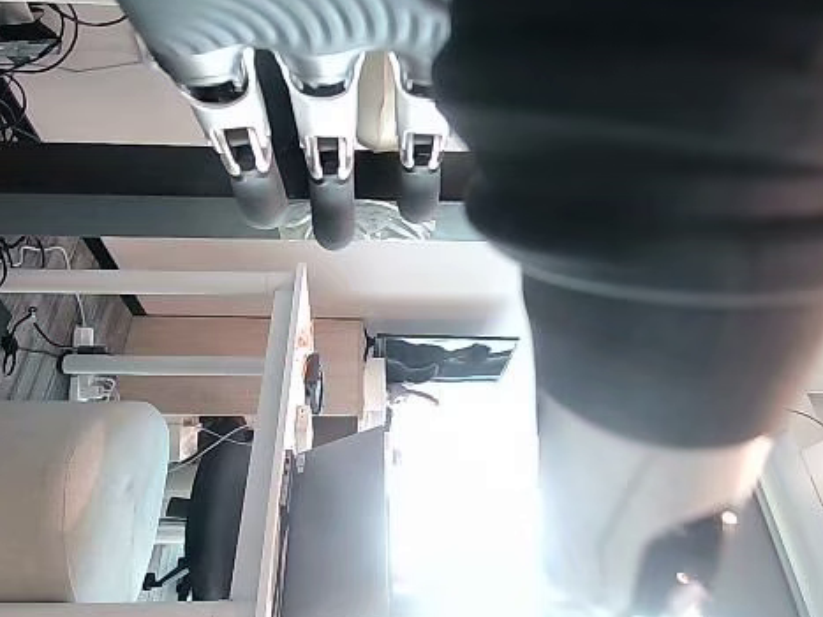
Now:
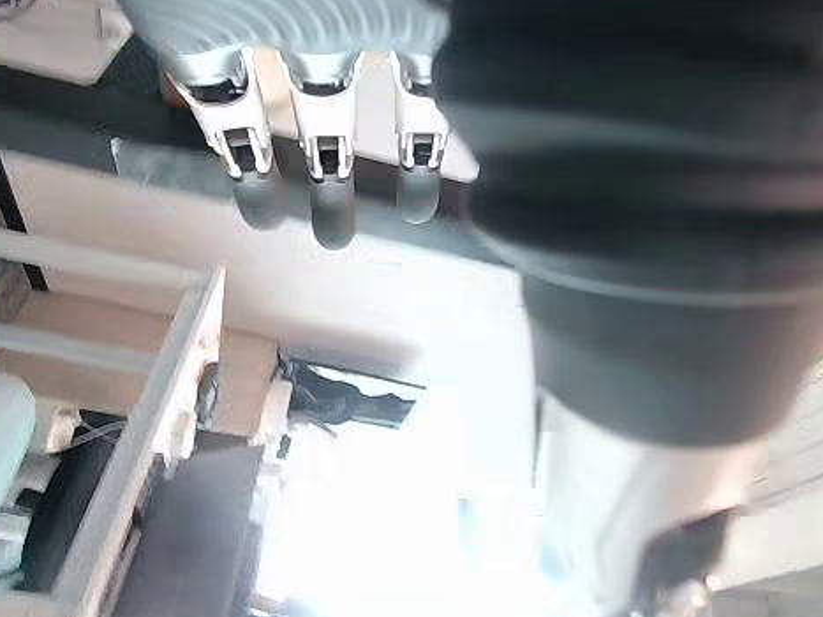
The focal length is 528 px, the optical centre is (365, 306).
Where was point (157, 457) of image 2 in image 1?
[288, 454]
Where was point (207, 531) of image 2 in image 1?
[349, 516]
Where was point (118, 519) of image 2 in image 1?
[270, 519]
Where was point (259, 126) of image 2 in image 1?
on the gripper
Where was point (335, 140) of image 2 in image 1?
on the gripper
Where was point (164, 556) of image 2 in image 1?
[315, 545]
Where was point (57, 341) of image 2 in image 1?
[167, 360]
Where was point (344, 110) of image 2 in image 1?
on the gripper
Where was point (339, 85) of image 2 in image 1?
on the gripper
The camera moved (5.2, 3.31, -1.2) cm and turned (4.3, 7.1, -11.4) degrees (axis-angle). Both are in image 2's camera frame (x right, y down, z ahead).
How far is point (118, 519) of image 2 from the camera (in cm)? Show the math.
Same point in image 1: (270, 519)
Lens distortion: small
With the camera's turn undone = (270, 519) rotated by (-4.3, -7.1, 11.4) degrees = (149, 544)
Parallax in x = 149 − 118 = 31 px
Pixels from centre = 149 − 365 = -216 px
Depth = (focal length × move right − pixels from centre × move ahead) ÷ parallax = (528 × 5.2 − (-216) × (-1.2)) ÷ 31 = (2745.6 − 259.2) ÷ 31 = 2486.4 ÷ 31 = 80.2 cm
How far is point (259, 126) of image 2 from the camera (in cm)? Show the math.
Same point in image 1: it moves with the camera, so can't triangulate
Depth by eye ≈ 12.1 cm
